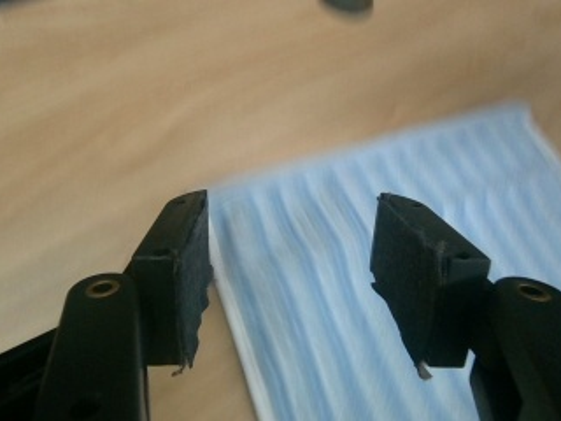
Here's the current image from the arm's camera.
the spot at pixel (48,300) depth from viewpoint: 18cm
depth reading for the spot at pixel (276,213): 22cm
the spot at pixel (463,42) camera range: 31cm
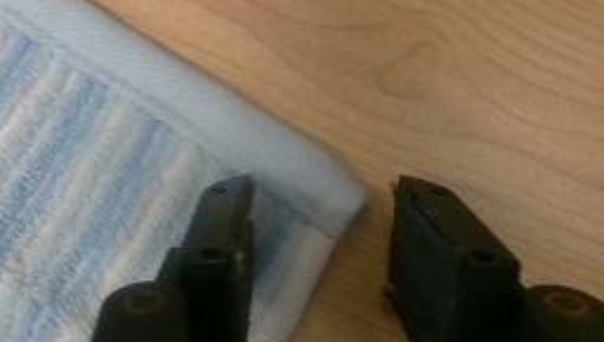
the spot at pixel (465,102) depth from viewpoint: 12cm
depth reading for the spot at pixel (324,258): 11cm
the spot at pixel (145,262) camera range: 11cm
